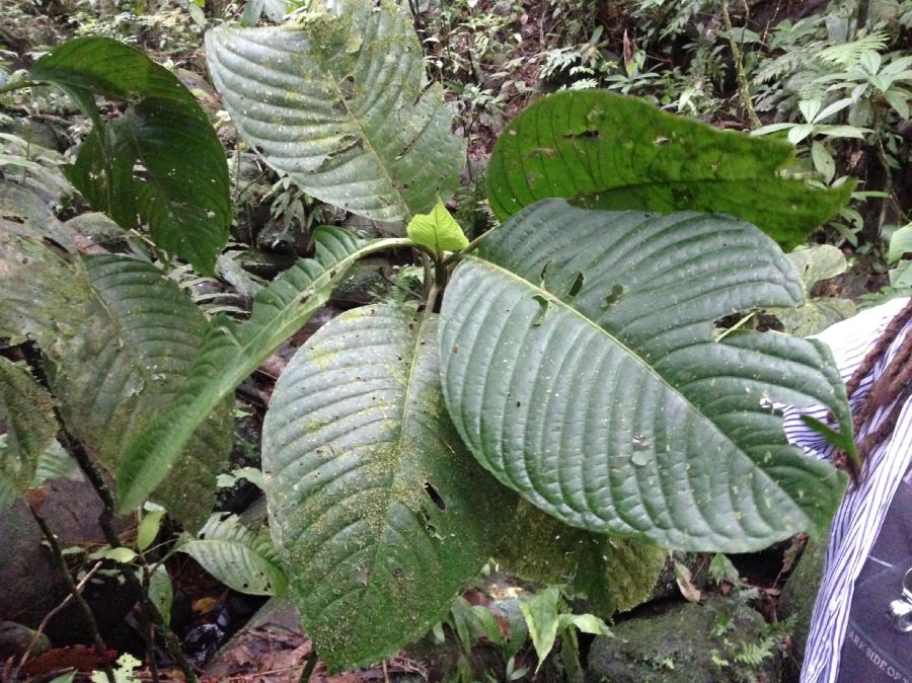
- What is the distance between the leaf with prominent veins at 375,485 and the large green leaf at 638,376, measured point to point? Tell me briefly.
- They're about 253 millimetres apart.
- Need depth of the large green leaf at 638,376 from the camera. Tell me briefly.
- The depth is 724 millimetres.
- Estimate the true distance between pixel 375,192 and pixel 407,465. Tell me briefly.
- Just about 300 millimetres.
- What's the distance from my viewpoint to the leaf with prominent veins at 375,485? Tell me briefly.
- Roughly 751 millimetres from the viewpoint.
